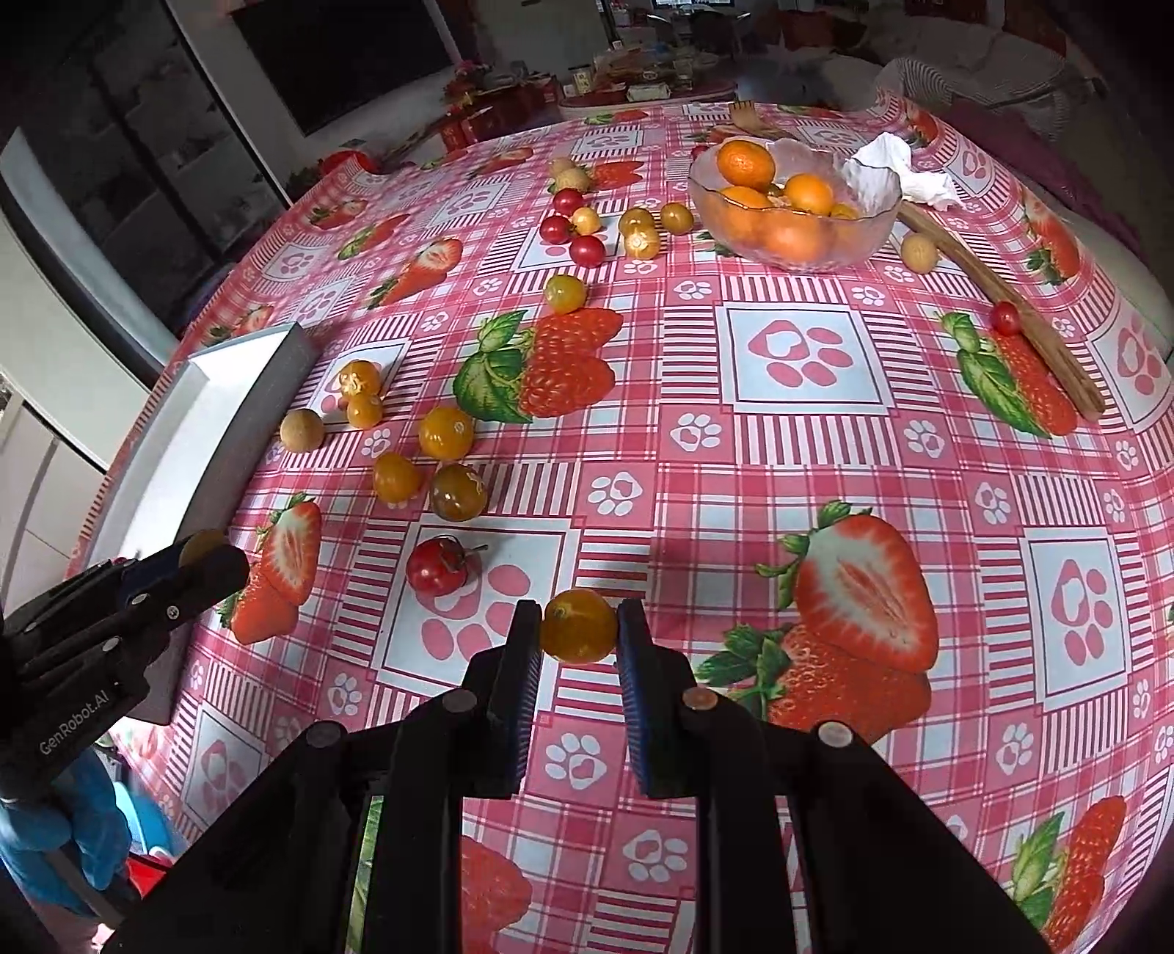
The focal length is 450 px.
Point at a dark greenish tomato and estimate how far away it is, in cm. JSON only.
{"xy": [457, 492], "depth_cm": 16.4}
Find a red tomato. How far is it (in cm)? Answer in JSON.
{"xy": [439, 566], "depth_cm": 14.8}
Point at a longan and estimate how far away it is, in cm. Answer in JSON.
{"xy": [301, 430], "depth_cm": 21.1}
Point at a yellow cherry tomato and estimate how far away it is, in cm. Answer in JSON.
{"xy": [578, 626], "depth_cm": 10.9}
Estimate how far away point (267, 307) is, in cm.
39.2
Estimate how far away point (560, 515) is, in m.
0.168
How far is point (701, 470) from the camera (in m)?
0.161
